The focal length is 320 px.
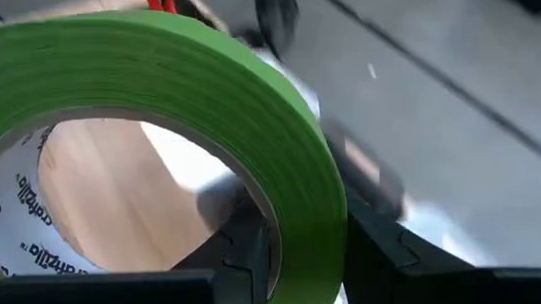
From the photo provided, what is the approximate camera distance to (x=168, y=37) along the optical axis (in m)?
0.063

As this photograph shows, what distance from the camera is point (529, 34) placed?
2.048m

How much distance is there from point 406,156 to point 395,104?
33.0cm

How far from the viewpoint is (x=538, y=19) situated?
2.135 m

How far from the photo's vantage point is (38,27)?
62 mm

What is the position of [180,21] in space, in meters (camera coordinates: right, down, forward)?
(-0.021, -0.031, 0.075)

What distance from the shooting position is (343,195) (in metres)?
0.080

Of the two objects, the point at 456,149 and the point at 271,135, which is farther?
the point at 456,149

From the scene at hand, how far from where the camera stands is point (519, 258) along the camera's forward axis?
1.253 meters

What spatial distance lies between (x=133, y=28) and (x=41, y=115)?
29mm

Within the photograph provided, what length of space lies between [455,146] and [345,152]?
4.562 feet

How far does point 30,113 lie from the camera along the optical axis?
2.71 inches

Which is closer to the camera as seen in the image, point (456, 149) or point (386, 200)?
point (386, 200)

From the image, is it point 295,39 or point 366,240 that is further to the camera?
point 295,39

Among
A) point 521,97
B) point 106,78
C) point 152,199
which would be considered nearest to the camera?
point 106,78

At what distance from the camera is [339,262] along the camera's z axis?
86mm

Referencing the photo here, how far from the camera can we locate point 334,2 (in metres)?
2.211

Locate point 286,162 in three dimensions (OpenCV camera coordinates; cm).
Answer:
(0.4, 0.3, 7.5)

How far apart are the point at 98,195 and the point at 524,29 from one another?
8.753 ft

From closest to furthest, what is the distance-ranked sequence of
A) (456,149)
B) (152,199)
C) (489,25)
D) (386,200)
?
(386,200) < (152,199) < (456,149) < (489,25)

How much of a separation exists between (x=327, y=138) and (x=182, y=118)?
0.366m

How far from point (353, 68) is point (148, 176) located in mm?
1614

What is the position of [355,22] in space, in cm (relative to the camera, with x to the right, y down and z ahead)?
(55.7, -85.1, 208.8)
